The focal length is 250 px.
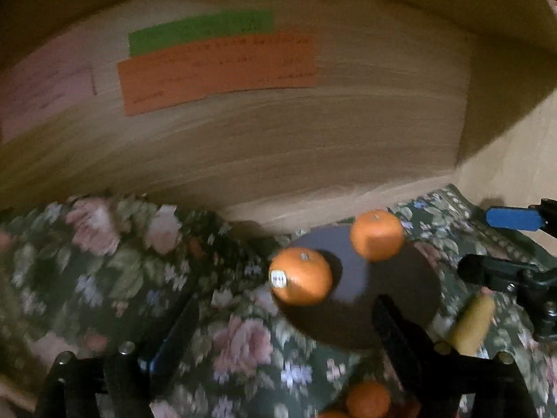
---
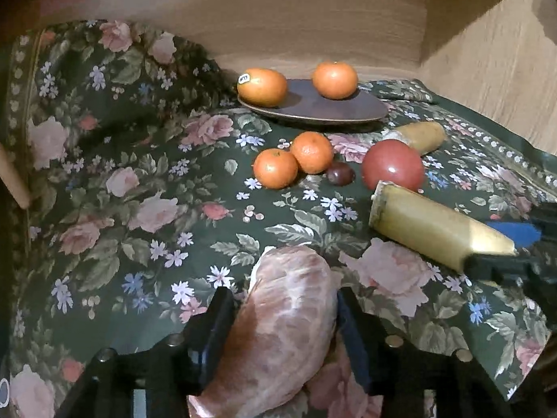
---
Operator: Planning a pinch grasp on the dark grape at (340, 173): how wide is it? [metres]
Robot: 0.021 meters
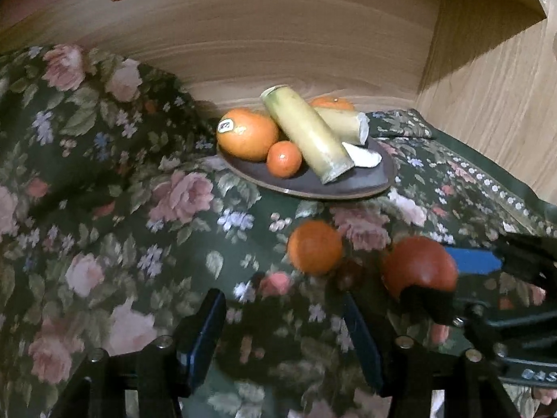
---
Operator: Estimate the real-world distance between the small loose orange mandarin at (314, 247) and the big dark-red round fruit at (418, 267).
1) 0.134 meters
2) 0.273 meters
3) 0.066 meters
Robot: 3
